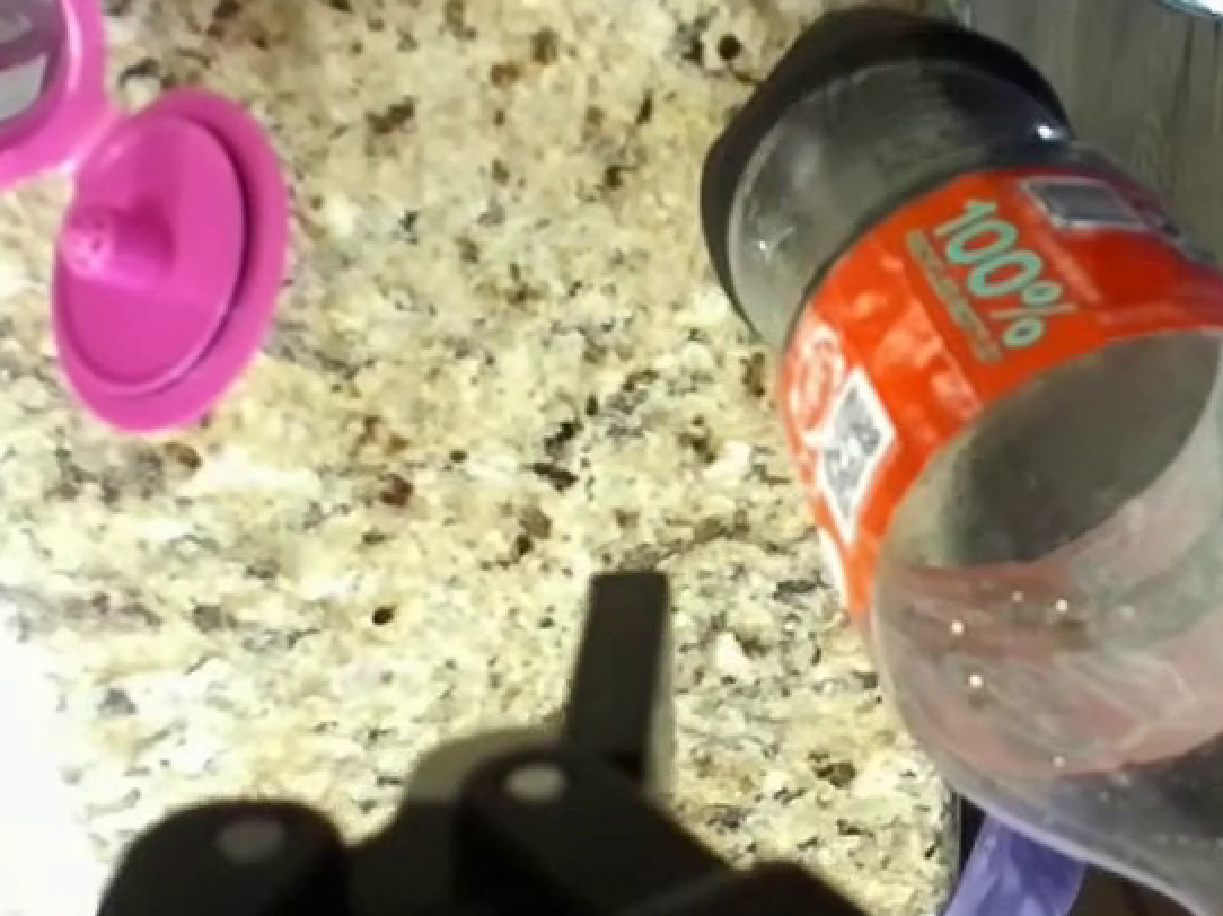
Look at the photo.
1. Does the pink lid seen at (x=172, y=240) come in wider than 1.8 inches?
a. Yes
b. No
b
2. Should the pink lid seen at (x=172, y=240) be moved right or left so that it lands in the horizontal middle of the photo?
a. right
b. left
a
